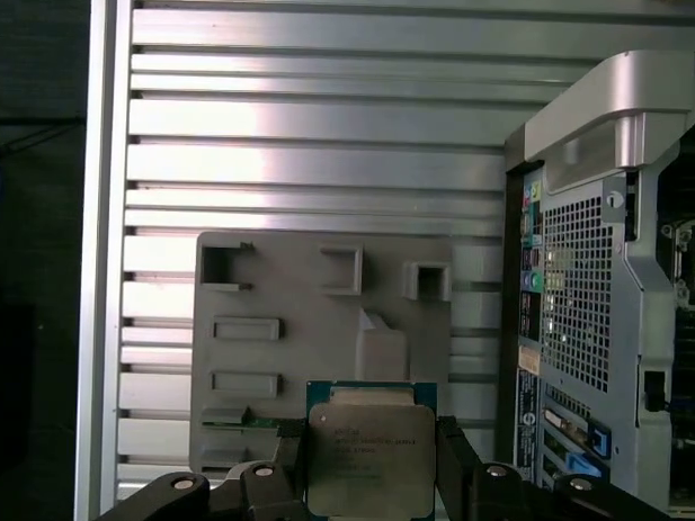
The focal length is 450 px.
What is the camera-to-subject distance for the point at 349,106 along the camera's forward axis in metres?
0.390

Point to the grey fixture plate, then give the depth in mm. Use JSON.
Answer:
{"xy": [323, 323], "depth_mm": 380}

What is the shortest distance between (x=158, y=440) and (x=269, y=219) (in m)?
0.215

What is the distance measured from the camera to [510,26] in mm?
391

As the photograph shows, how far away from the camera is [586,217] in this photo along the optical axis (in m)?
0.273

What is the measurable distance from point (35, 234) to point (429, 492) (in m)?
1.418

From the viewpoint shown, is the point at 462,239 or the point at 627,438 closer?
the point at 627,438

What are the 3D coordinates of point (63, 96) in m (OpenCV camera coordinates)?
(-0.803, -0.466, 1.246)

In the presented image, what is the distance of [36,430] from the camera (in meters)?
1.213

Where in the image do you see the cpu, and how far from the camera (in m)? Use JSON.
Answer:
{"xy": [367, 460], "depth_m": 0.149}

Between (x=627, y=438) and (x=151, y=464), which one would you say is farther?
(x=151, y=464)

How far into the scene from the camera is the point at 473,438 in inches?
15.20

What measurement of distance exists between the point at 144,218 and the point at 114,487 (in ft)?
0.775

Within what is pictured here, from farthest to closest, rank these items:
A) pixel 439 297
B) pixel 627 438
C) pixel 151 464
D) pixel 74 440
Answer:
pixel 74 440
pixel 151 464
pixel 439 297
pixel 627 438

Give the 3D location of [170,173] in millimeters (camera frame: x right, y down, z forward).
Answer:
(-154, -76, 388)

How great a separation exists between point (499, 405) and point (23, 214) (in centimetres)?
137.1

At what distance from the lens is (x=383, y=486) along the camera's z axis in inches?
5.86

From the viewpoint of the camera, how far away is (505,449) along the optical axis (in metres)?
0.375

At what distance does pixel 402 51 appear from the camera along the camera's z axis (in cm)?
39.0
